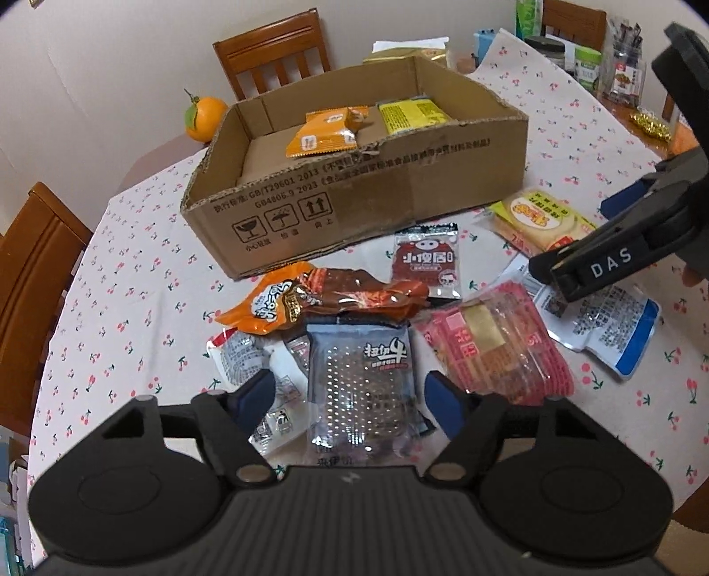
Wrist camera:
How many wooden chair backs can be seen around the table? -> Three chair backs
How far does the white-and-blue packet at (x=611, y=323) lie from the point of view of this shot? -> approximately 15.6 cm
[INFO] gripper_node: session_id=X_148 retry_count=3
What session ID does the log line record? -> X_148
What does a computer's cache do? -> It keeps frequently used data close at hand so it can be accessed faster.
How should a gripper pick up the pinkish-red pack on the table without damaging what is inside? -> Grip it gently by its sides and avoid squeezing hard, so the contents aren't crushed.
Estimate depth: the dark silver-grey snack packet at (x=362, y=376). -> approximately 15.4 cm
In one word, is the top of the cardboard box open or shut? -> Open
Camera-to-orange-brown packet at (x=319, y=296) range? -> approximately 18.7 cm
